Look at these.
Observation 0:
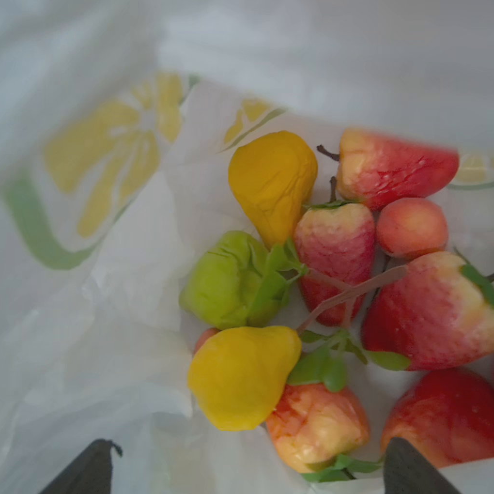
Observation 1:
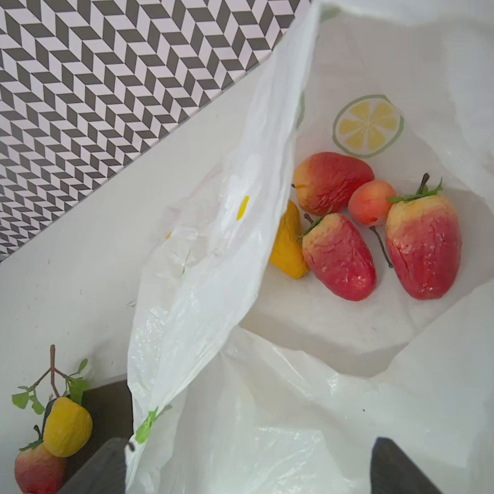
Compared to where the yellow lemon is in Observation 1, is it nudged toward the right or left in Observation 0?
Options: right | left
right
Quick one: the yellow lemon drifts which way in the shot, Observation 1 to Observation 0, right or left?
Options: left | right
right
